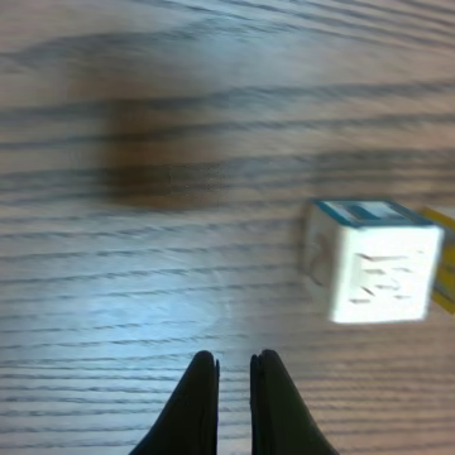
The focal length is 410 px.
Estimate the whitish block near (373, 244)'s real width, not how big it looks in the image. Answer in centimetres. 4.2 cm
